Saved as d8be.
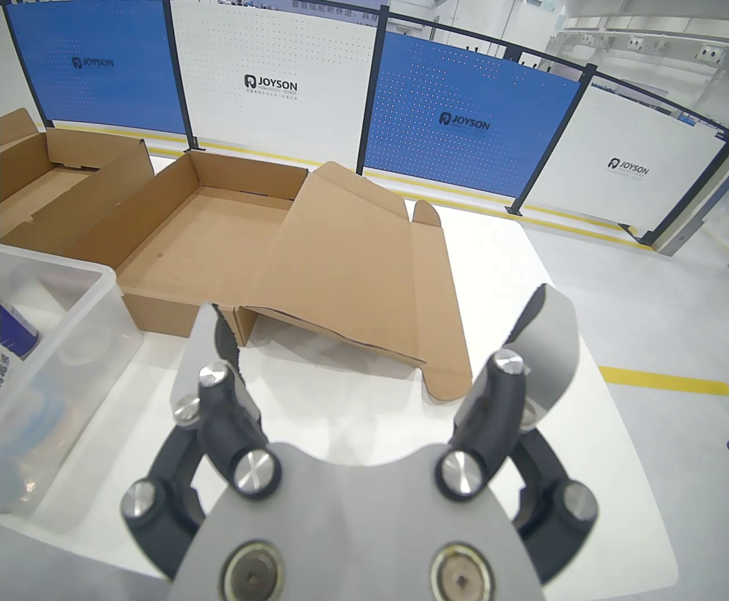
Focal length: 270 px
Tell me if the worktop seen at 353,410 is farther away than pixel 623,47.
nope
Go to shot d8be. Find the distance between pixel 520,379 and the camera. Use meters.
about 0.074 m
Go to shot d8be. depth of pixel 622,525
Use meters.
about 0.229 m
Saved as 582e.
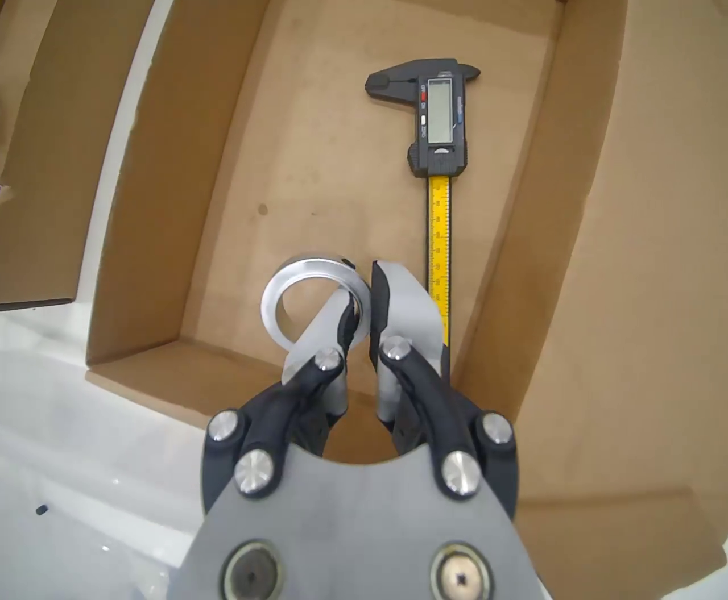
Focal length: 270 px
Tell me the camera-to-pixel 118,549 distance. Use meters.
about 0.212 m
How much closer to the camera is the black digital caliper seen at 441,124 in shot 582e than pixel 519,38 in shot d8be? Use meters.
1.889 m
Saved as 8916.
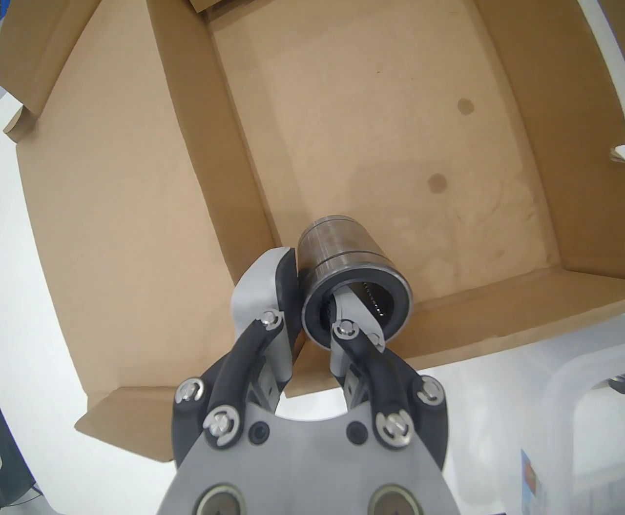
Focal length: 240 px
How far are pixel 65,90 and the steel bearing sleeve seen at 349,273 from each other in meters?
about 0.295 m
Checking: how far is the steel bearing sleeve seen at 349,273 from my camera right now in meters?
about 0.107 m
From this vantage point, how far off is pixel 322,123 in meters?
about 0.179 m
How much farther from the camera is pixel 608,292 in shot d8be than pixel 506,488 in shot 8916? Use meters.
1.618 m
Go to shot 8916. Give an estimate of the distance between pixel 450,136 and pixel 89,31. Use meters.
about 0.292 m
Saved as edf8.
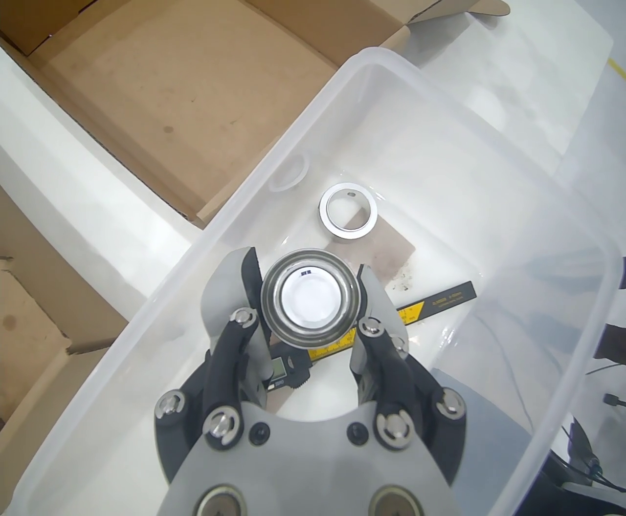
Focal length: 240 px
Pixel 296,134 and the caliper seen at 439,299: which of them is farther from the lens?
the caliper seen at 439,299
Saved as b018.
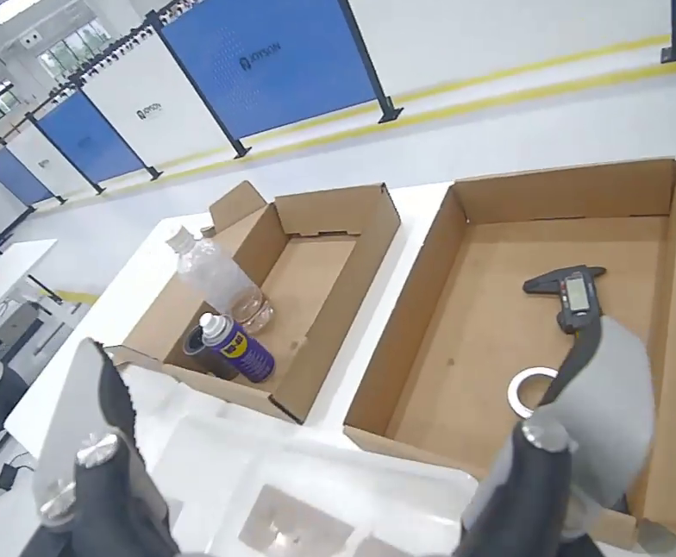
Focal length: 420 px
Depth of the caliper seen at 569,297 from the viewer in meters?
about 0.384 m
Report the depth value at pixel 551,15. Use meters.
about 2.006 m
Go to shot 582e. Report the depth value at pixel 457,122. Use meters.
about 0.162 m
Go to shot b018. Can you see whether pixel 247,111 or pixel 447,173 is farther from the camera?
pixel 247,111
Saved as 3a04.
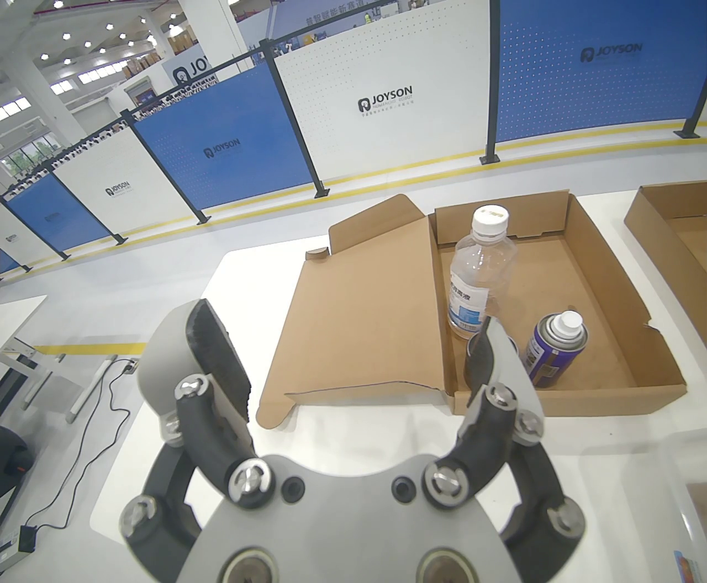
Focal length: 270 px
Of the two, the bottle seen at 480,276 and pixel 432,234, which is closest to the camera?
the bottle seen at 480,276
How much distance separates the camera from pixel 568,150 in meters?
about 1.817 m
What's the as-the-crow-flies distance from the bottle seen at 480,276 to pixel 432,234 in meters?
about 0.196 m
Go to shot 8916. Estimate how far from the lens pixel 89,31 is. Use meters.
about 0.159 m
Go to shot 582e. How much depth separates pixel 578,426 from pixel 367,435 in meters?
about 0.032 m
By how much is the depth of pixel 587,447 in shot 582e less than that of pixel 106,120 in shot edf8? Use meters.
0.082 m
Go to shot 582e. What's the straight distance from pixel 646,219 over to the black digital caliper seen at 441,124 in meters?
about 0.116 m
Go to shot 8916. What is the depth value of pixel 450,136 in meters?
about 0.164 m
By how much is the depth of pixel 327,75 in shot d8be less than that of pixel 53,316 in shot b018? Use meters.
0.860 m
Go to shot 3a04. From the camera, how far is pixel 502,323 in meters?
about 0.362 m
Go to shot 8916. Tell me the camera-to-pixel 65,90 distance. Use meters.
about 0.185 m
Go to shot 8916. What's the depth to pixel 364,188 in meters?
about 0.178 m
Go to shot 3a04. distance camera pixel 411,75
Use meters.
about 1.757 m
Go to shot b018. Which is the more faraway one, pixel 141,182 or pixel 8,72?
pixel 8,72
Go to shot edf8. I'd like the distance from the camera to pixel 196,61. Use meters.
about 0.214 m
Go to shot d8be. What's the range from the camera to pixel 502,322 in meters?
about 0.387 m
